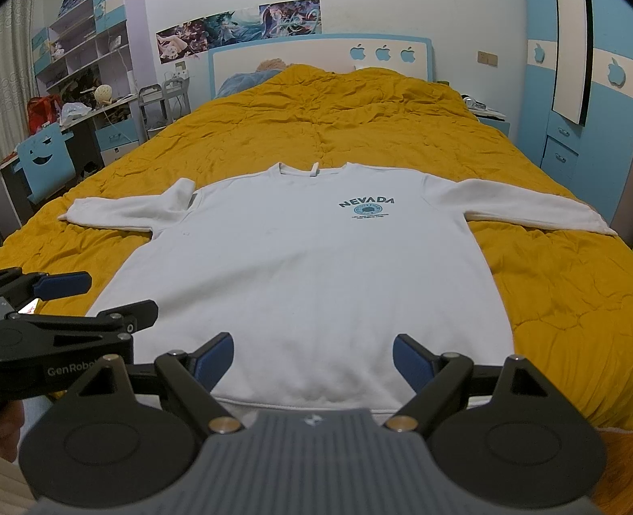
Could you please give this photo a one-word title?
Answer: Laundry
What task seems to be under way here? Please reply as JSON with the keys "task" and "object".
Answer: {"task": "folding or handling a garment", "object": "white long-sleeved sweatshirt"}
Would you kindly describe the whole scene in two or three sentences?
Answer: A white long-sleeved top is spread out on a bed with a mustard-yellow quilt, with dark gripper jaws with blue pads in the foreground. Behind it are a pale headboard with blue trim and apple shapes, and colourful posters on the wall. A desk with shelves and a blue chair stand on the left, and a blue and white wardrobe is on the right.
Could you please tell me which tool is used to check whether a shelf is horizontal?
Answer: A spirit level
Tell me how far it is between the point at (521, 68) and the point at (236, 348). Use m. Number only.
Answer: 2.59
